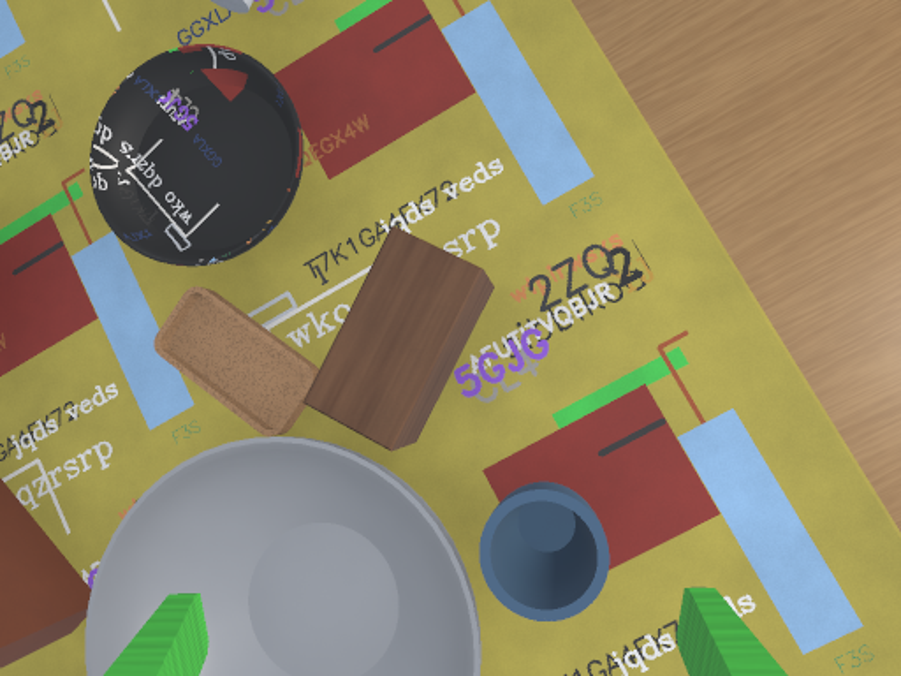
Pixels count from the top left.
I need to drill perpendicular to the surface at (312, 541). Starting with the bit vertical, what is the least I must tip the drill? 0 deg
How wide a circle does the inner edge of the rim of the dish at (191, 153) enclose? 10.3 centimeters
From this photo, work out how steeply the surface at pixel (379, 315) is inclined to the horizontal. 0 deg
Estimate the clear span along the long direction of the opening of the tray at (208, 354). 7.2 centimeters
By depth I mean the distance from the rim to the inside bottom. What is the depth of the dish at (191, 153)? 1.9 centimeters
